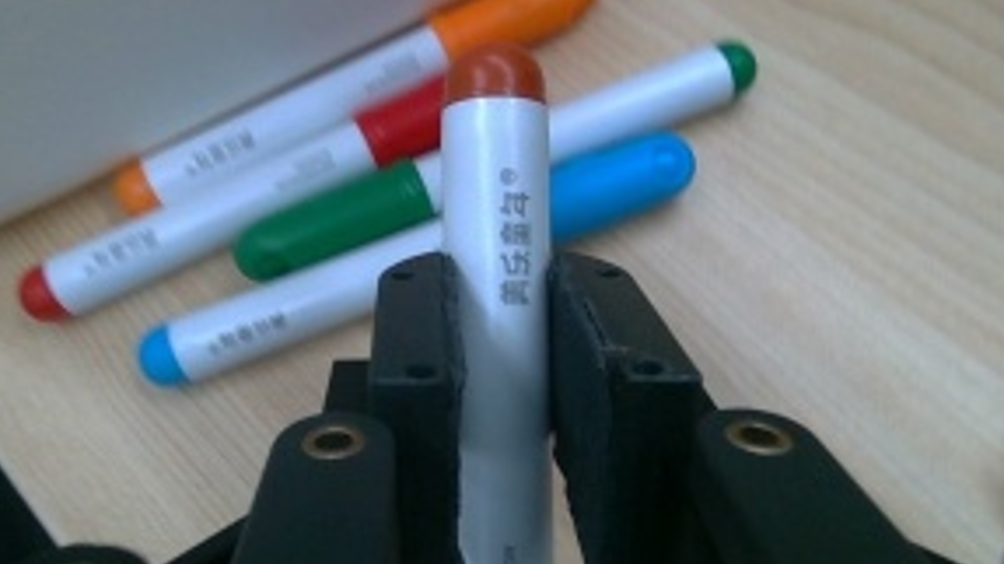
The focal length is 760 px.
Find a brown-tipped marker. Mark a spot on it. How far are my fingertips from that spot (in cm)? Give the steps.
Where the fingertips would meet: at (492, 303), depth ~ 11.2 cm
Brown-tipped marker: at (498, 71), depth ~ 10.4 cm
Ahead = object depth - fingertip depth = 10.4 - 11.2 = -0.8 cm
Right of the fingertips ~ 0.0 cm
Down from the fingertips ~ -3.2 cm
Distance = sqrt(ahead**2 + right**2 + down**2) = sqrt((-0.8)**2 + 0.0**2 + (-3.2)**2) = 3.3 cm
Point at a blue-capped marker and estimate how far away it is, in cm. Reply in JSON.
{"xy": [617, 180], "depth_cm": 17.3}
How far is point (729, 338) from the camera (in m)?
0.174
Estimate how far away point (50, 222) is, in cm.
19.4
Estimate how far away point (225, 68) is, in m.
0.173
